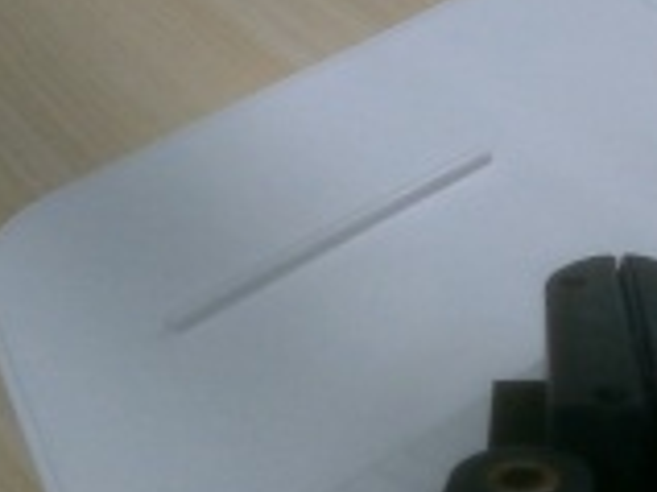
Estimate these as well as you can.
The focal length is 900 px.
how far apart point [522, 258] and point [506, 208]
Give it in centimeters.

1.2 centimeters

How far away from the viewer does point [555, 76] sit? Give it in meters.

0.160 meters

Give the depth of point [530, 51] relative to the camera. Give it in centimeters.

16.5 centimeters

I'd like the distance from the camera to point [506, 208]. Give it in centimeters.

13.8 centimeters

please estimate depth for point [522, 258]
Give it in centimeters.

12.9 centimeters

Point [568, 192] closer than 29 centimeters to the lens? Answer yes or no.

Yes

